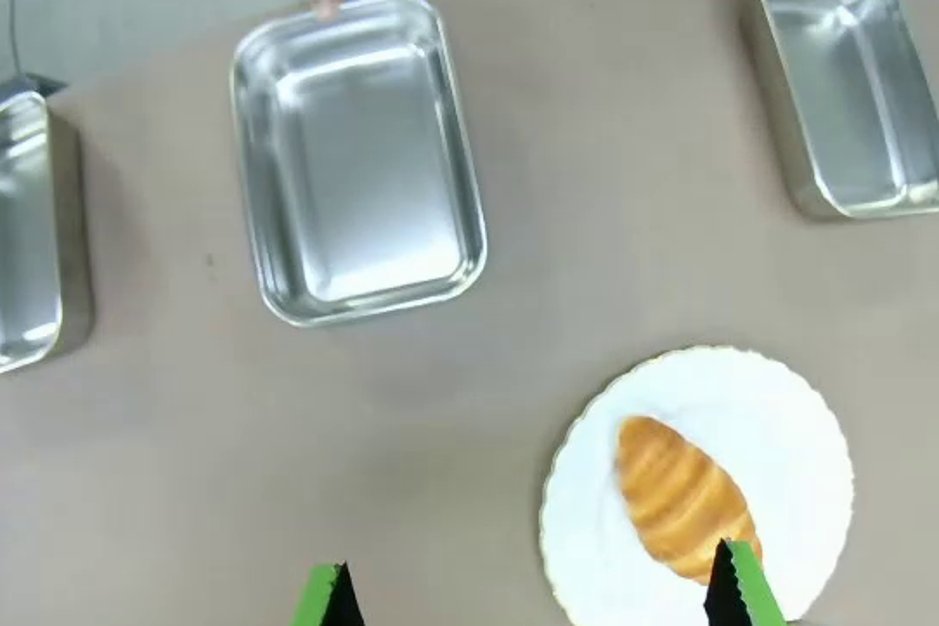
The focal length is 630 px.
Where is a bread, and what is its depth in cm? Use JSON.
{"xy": [683, 498], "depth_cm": 35.8}
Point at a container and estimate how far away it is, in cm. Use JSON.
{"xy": [359, 158], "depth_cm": 37.2}
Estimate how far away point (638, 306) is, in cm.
38.9
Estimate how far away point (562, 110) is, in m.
0.374
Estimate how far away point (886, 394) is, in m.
0.398
